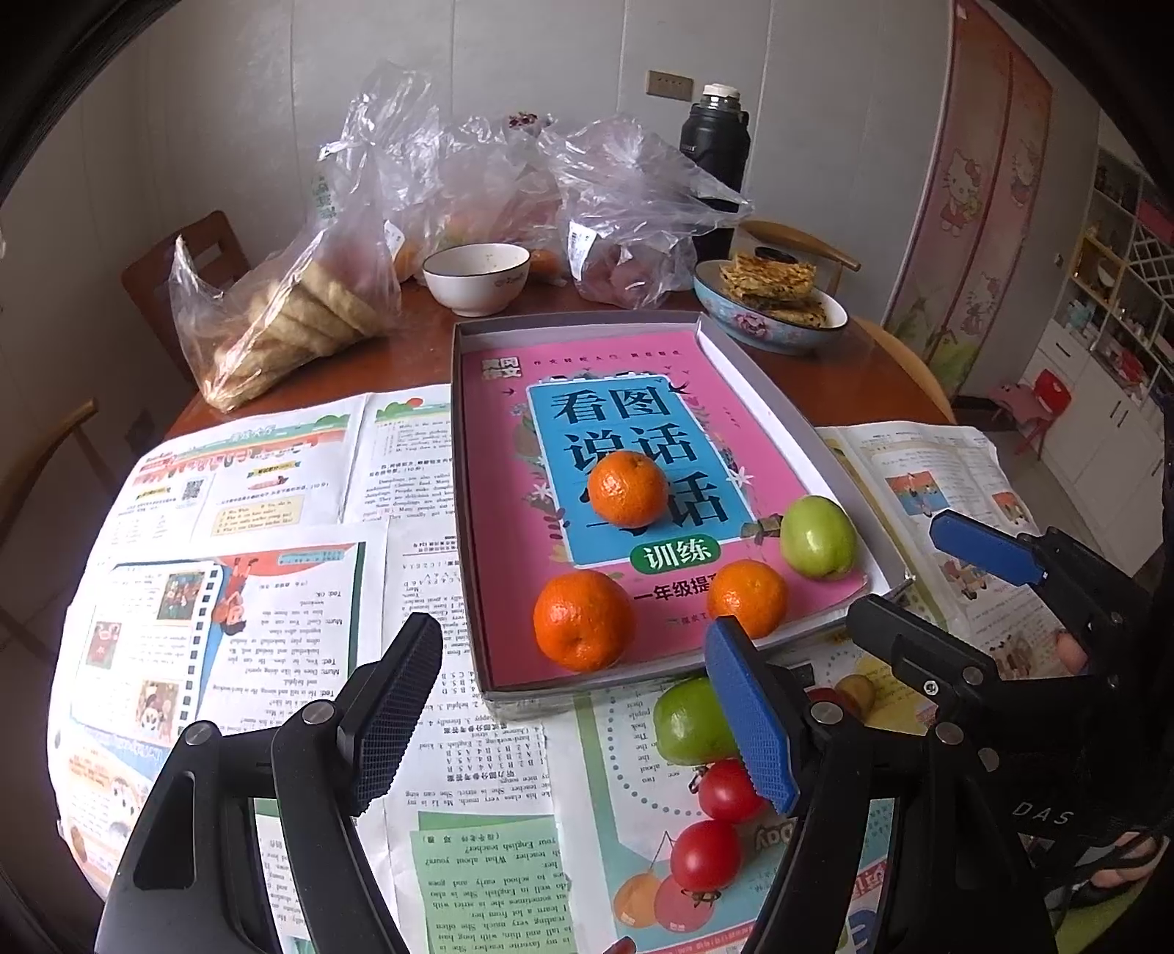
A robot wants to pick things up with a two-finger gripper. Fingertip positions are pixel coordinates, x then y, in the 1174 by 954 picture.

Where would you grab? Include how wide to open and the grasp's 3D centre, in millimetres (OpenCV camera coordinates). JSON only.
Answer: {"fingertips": [[755, 539], [855, 569]], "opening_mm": 65, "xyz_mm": [128, 30, 229]}

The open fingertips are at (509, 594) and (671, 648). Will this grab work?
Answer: Yes

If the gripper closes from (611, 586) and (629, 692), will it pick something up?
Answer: No

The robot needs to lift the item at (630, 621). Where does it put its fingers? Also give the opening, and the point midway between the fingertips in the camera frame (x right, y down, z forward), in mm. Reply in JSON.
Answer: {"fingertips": [[511, 627], [654, 648]], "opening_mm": 63, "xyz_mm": [2, 59, 191]}

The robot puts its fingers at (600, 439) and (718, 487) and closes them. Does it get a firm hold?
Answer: No

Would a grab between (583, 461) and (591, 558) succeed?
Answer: No

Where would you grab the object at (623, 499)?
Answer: [[561, 480], [690, 537]]

